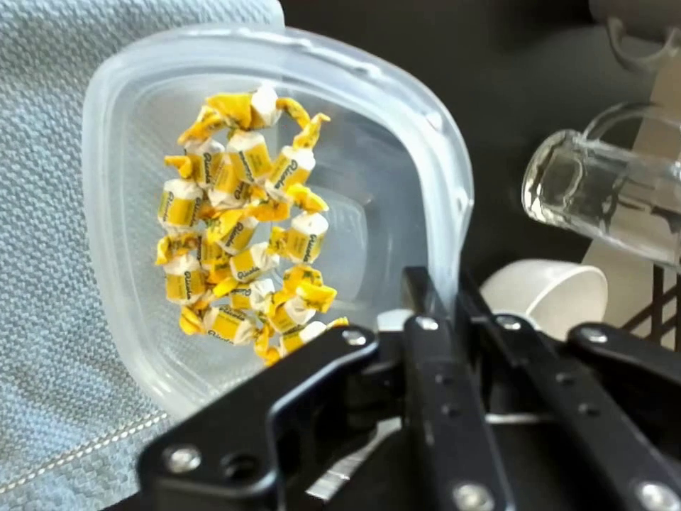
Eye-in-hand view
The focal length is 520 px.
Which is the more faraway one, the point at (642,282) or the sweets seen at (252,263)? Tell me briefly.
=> It would be the point at (642,282).
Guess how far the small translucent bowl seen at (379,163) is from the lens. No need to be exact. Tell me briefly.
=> That's 18 centimetres.
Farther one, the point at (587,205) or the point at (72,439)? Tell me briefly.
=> The more distant is the point at (587,205).
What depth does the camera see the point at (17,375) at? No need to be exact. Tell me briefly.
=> Looks like 30 centimetres.
